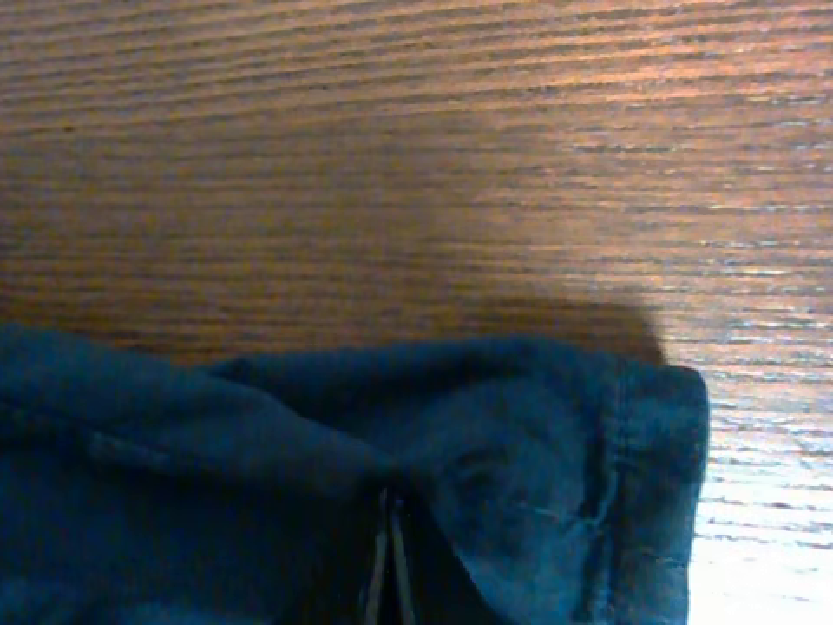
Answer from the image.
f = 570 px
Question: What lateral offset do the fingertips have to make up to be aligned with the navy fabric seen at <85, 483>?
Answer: 6.0 cm left

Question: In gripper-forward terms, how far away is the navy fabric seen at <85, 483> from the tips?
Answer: 1.5 cm

